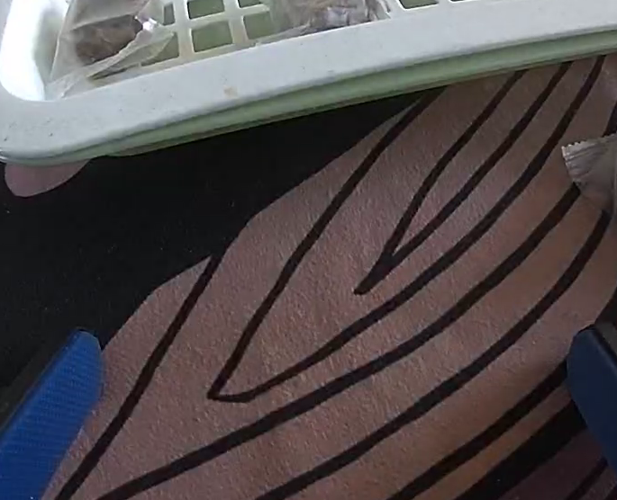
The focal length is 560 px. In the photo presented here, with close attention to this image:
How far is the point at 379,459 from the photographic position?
10.5 cm

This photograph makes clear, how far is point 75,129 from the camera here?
10.2 centimetres

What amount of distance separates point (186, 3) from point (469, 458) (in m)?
0.148

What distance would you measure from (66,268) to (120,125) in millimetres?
45

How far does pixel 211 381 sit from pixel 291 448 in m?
0.022

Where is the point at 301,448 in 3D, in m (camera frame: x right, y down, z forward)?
(-0.002, 0.040, 0.107)

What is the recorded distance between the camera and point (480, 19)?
0.110m

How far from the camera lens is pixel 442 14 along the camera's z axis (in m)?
0.110

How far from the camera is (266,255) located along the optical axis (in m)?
0.129

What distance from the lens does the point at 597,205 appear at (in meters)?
0.130

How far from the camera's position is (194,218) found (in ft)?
0.439

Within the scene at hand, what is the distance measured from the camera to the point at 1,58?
0.115m

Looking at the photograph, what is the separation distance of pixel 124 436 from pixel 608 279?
0.116 m

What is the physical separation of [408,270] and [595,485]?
0.214 feet

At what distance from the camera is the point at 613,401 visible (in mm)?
88

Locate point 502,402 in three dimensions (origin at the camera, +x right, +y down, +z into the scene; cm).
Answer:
(4.0, 3.3, 10.9)

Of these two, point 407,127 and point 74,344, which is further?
point 407,127

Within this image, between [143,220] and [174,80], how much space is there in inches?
1.63

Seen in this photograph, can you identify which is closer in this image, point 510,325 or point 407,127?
point 510,325

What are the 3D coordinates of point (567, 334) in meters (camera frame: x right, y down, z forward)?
(0.058, 0.021, 0.115)

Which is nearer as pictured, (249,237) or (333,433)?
(333,433)
